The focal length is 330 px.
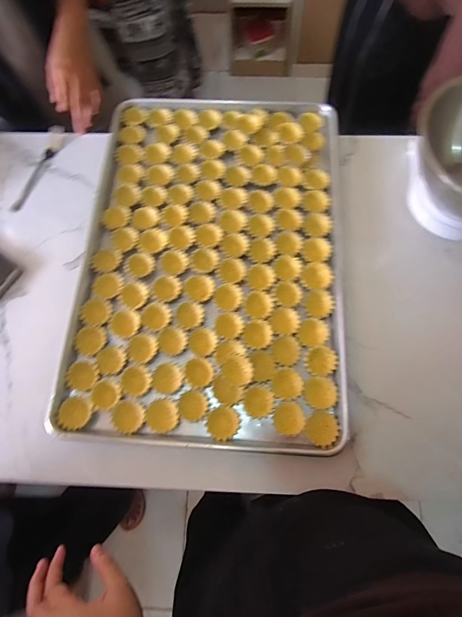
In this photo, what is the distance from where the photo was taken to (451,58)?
69.1cm

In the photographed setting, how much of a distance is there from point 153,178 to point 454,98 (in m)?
0.455

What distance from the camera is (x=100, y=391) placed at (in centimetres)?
46.6

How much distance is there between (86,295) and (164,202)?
199 millimetres

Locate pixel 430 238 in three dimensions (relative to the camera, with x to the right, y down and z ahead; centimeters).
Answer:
(31.7, -11.0, 53.0)

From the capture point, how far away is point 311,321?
0.487 m

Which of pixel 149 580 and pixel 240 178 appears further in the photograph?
pixel 149 580

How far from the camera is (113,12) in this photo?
1.240 meters

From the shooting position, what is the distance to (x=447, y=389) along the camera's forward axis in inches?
18.01

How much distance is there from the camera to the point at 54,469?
44.1 cm

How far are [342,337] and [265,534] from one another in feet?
0.858

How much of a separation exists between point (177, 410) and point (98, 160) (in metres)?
0.465

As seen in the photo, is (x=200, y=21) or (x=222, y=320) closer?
(x=222, y=320)

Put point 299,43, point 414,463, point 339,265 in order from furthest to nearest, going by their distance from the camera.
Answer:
point 299,43 → point 339,265 → point 414,463

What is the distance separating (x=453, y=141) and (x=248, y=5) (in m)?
1.607

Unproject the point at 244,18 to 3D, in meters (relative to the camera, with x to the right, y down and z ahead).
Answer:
(0.067, -1.375, 1.634)

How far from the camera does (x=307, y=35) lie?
1.530m

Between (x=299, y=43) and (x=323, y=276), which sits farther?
(x=299, y=43)

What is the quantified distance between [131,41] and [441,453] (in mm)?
1678

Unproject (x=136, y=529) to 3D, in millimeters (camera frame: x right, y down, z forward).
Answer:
(-325, 761, 1127)

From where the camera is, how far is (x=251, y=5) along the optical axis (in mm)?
1587

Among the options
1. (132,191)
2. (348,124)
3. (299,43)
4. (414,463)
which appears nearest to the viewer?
(414,463)

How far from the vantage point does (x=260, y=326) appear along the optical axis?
1.595 ft
